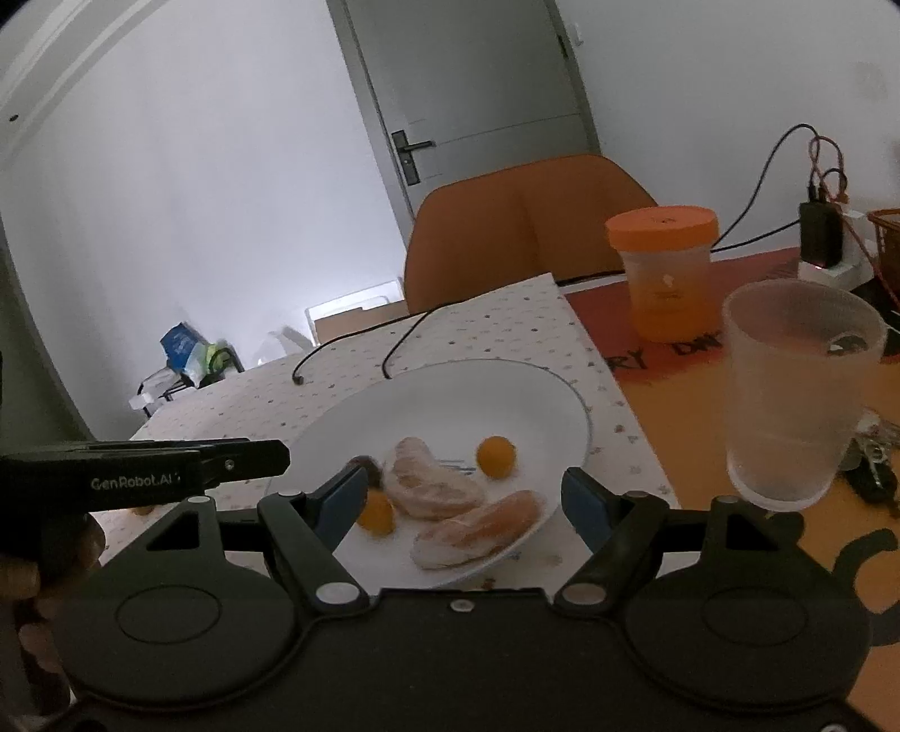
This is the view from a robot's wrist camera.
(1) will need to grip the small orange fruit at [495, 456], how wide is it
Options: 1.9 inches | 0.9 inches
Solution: 0.9 inches
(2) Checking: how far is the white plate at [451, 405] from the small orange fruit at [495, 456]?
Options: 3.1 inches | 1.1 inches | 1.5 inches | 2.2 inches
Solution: 3.1 inches
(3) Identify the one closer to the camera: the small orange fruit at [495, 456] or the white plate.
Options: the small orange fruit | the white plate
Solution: the small orange fruit
